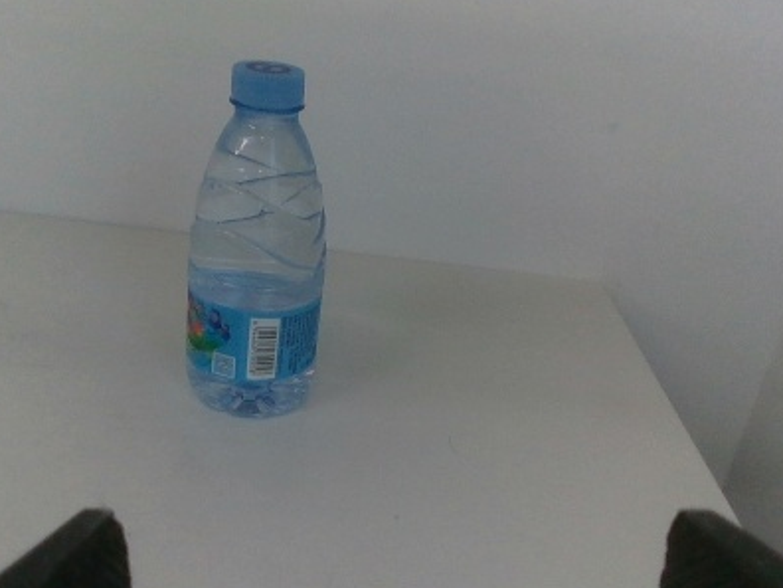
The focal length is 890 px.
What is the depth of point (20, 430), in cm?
41.9
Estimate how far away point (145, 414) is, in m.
0.445
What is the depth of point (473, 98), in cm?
60.2
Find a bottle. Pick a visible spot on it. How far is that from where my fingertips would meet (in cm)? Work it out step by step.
Where the fingertips would meet: at (396, 574), depth ≈ 11.9 cm
Bottle: at (260, 246), depth ≈ 41.6 cm
Forward = object depth - fingertip depth = 41.6 - 11.9 = 29.7 cm
Right of the fingertips ≈ -4.5 cm
Down from the fingertips ≈ -7.3 cm
Straight-line distance = √(forward² + right² + down²) = √(29.7² + (-4.5)² + (-7.3)²) = 30.9 cm
